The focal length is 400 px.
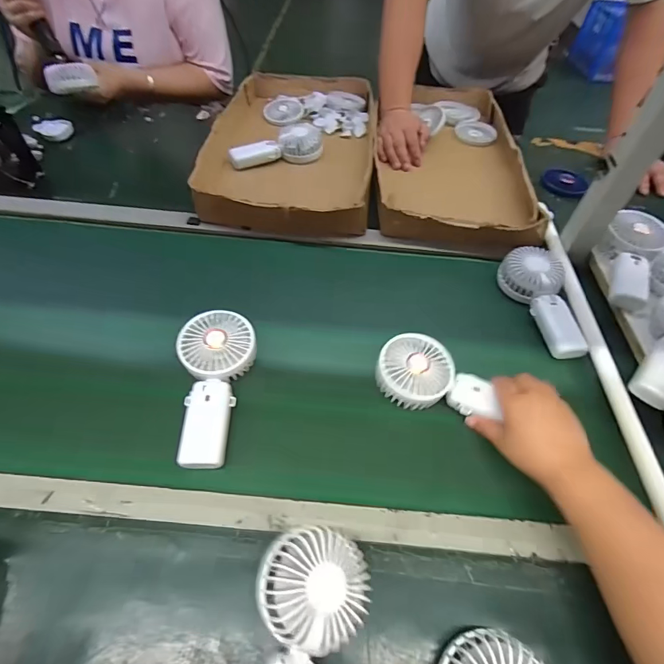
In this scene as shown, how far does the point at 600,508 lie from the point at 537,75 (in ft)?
4.003

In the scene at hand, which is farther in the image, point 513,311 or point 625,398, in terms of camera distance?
point 513,311

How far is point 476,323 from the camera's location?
0.556m

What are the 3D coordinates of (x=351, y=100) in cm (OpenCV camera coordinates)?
(4.4, -52.7, 90.8)

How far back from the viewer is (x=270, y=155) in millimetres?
772

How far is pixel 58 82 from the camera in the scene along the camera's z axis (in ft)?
2.562

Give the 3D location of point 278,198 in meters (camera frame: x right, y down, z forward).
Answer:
(-0.086, -0.215, 0.642)

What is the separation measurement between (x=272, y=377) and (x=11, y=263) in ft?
3.625

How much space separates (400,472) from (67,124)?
0.922 m

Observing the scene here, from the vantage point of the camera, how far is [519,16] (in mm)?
860

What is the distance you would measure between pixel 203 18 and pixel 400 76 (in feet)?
1.612

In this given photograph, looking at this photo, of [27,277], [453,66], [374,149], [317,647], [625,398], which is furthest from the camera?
[27,277]

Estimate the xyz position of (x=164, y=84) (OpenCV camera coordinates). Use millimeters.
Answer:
(-382, -567, 912)

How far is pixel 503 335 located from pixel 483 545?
0.274m

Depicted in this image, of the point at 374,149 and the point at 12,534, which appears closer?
the point at 12,534

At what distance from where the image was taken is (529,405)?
413mm

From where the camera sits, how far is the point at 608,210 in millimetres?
561

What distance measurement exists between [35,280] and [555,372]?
57.04 inches

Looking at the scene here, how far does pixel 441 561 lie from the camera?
0.370m

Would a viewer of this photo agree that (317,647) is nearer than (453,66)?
Yes

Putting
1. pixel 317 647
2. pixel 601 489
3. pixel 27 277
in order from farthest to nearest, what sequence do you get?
pixel 27 277 > pixel 601 489 > pixel 317 647

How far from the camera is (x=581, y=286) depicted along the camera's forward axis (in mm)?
576

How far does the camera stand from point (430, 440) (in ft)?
1.769
